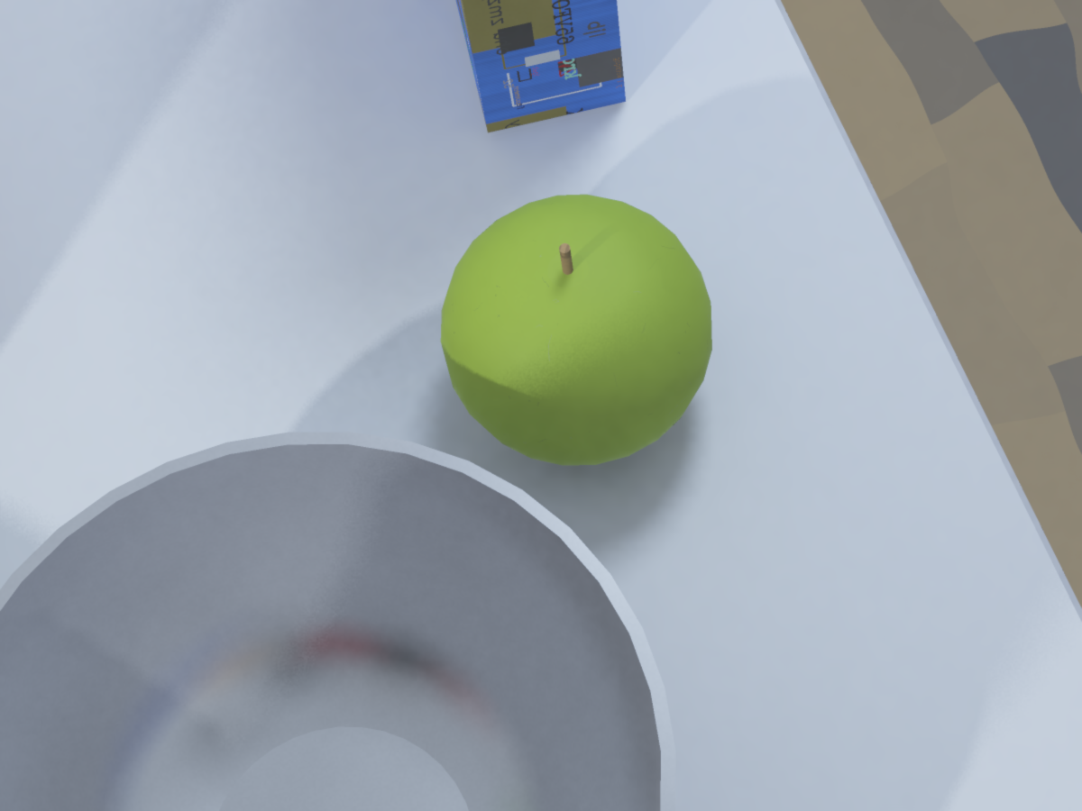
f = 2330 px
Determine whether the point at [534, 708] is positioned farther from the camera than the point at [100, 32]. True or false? False.
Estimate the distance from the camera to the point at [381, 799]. 54.0 centimetres.
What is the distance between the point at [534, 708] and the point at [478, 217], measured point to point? 14.2 centimetres.
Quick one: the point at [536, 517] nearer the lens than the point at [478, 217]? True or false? True.
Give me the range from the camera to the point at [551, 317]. 52.8 centimetres.
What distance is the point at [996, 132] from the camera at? 141.9 centimetres.
